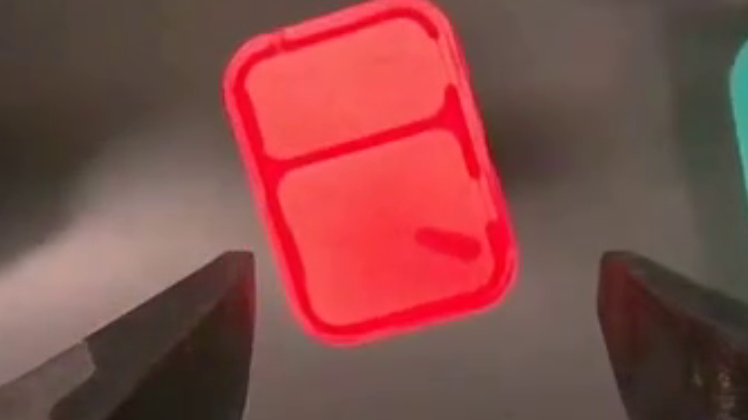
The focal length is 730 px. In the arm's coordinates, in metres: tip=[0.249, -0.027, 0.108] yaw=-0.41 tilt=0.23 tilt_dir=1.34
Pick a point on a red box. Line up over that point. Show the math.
Red box: at (369, 169)
Where the gripper would land: (423, 227)
Error right in the image ≈ -0.011 m
Error up in the image ≈ 0.012 m
Image right, in the arm's axes = (cos(yaw), sin(yaw)) = (cos(-0.41), sin(-0.41)) = (0.917, -0.399)
Image up, in the arm's axes = (-sin(yaw), cos(yaw)) = (0.399, 0.917)
Move = error right * image right + error up * image up = -0.011 * (0.917, -0.399) + 0.012 * (0.399, 0.917) = (-0.005, 0.015) m
New position = tip + move = (0.249, -0.027) + (-0.005, 0.015) = (0.244, -0.012) m
Distance to move = sqrt((-0.005)^2 + 0.015^2) = 0.016 m
Already lined up (within 0.02 m)? 0.016 < 0.02, so yes
